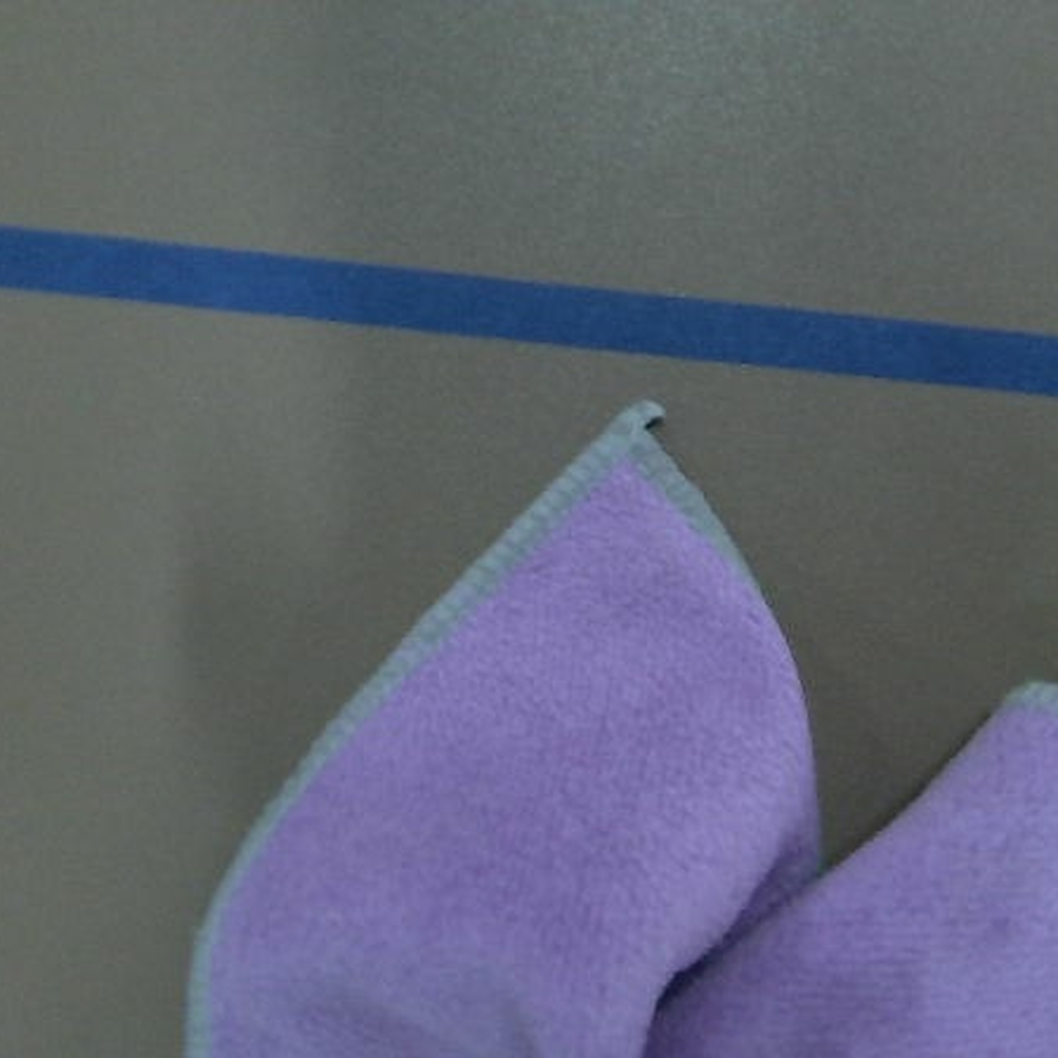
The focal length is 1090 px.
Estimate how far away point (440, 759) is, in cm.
17.3
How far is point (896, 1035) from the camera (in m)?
0.165
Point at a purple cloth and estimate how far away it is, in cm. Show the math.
Position in the image: (560, 797)
Opposite edges: (343, 713), (699, 958)
Apparent size = sqrt((699 - 343)**2 + (958 - 713)**2) = 432 px
Physical size ~ 6.9 cm
Distance = focal length * physical size / apparent size = 1090 * 6.9 / 432 = 17.4 cm
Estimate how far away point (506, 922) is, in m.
0.158
